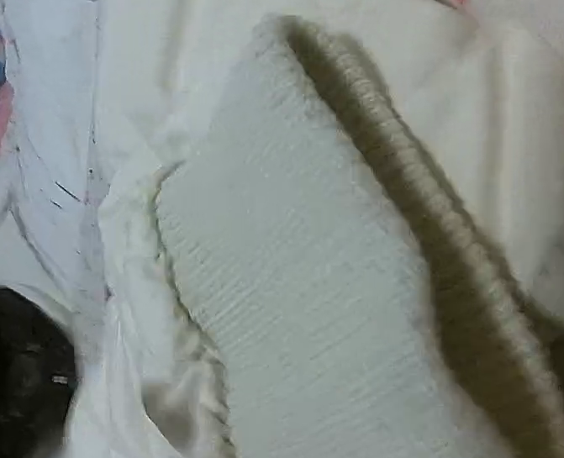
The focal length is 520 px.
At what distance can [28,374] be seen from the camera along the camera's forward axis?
0.670 metres

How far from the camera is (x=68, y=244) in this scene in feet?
2.025

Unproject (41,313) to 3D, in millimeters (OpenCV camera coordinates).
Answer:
(-351, 127, 705)

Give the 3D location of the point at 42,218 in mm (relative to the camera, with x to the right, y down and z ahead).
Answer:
(-328, -17, 664)

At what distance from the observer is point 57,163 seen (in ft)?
1.874

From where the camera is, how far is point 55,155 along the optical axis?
0.572 m

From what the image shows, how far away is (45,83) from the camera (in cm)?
53.4

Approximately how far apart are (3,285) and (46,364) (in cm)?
16.3

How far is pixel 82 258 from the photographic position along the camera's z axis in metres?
0.526

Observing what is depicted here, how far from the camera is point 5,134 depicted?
0.813m

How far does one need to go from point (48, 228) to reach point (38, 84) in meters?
0.206

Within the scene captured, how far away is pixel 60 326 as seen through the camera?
2.287 feet

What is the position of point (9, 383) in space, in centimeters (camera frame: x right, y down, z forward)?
(-39.4, 23.4, 67.2)

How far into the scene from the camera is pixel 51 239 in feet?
2.180

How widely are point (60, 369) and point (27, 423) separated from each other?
0.117 meters
